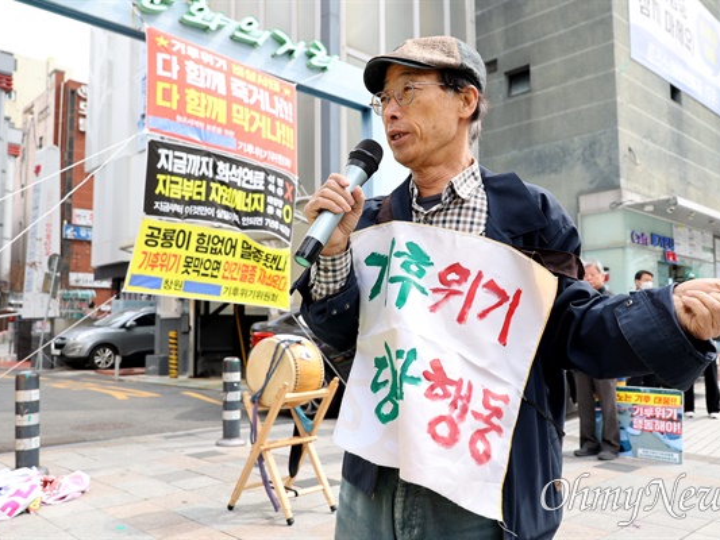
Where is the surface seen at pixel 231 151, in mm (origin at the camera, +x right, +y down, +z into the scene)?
(-1336, -1231, 6202)

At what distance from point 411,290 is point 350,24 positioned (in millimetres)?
12725

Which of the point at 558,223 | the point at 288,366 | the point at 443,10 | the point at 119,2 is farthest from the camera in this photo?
the point at 443,10

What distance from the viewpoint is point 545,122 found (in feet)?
49.8

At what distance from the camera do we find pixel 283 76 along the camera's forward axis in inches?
278

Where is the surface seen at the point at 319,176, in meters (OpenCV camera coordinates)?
(-0.92, -2.12, 13.46)

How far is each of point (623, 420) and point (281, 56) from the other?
18.3ft

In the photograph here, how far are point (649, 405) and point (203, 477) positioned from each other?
175 inches

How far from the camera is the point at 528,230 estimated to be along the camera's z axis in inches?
58.4

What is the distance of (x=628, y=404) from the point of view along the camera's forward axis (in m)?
6.17

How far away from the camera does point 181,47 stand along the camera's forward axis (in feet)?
19.2

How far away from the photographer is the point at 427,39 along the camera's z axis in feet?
5.03

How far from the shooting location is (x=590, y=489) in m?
4.77

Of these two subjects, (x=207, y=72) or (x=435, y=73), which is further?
(x=207, y=72)

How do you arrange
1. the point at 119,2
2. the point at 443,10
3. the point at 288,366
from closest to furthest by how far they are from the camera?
the point at 288,366 → the point at 119,2 → the point at 443,10

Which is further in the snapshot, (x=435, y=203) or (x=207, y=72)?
(x=207, y=72)

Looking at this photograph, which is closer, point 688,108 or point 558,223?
point 558,223

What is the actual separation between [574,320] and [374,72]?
84 centimetres

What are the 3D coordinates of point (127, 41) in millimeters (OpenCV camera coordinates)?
(-8961, -8833, 23015)

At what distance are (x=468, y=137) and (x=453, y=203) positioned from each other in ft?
0.72

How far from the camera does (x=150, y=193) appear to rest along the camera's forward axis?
5497mm

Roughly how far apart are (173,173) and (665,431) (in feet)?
17.7

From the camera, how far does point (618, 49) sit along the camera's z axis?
14.0 metres
